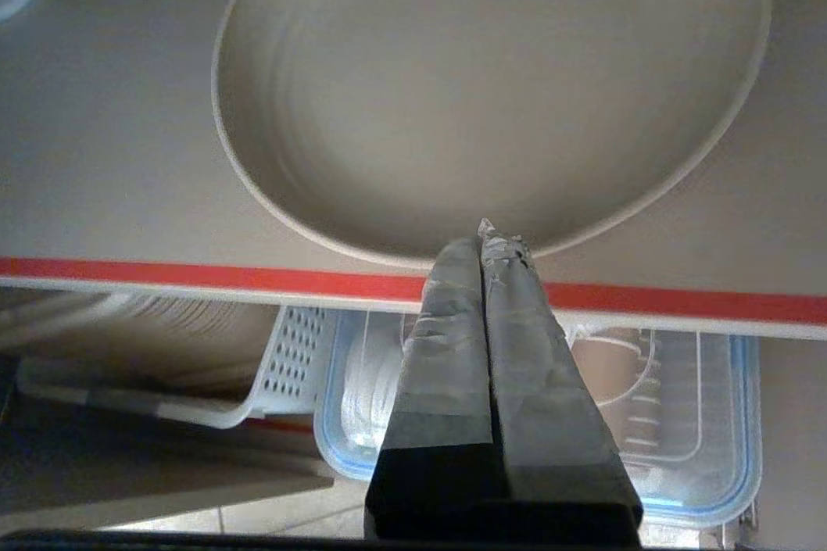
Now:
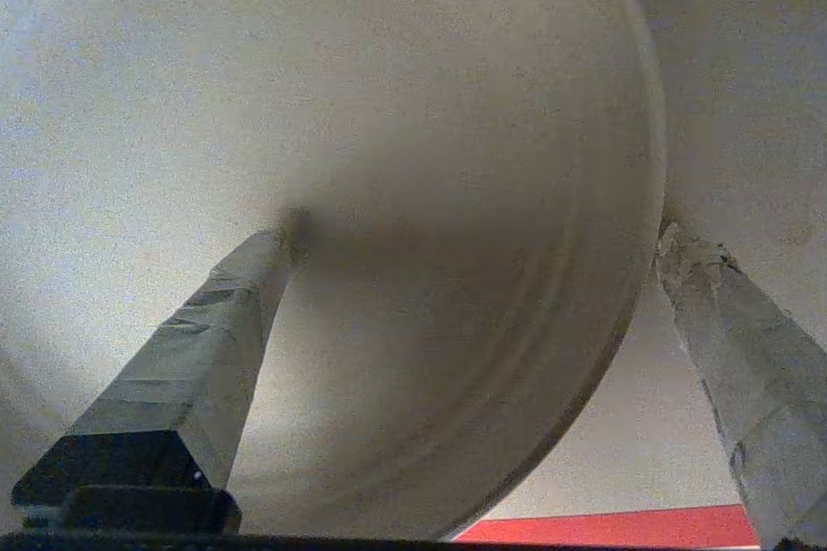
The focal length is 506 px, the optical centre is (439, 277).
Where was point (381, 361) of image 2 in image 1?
[544, 184]
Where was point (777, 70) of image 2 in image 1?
out of view
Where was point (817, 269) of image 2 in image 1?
out of view
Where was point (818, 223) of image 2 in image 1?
out of view
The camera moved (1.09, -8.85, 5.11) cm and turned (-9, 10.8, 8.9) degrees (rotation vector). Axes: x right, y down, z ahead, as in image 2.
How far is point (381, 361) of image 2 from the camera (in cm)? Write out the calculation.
In image 1: (544, 184)
Lens distortion: small
Corrected for the turn = (544, 184) rotated by (9, -10.8, -8.9) degrees = (428, 93)
Disparity in y = 93 - 361 = -268 px
Pixels from centre = 93 - 277 = -184 px
Depth = (focal length · move down - pixels from centre · move ahead) / disparity = (506 · (-8.85) - (-184) · 5.11) / (-268) = (-4478.1 - (-940.24)) / (-268) = -3537.86 / (-268) = 13.2 cm
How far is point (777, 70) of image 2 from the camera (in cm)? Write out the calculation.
In image 1: out of view, so can't triangulate
Estimated depth ≈ 14.0 cm
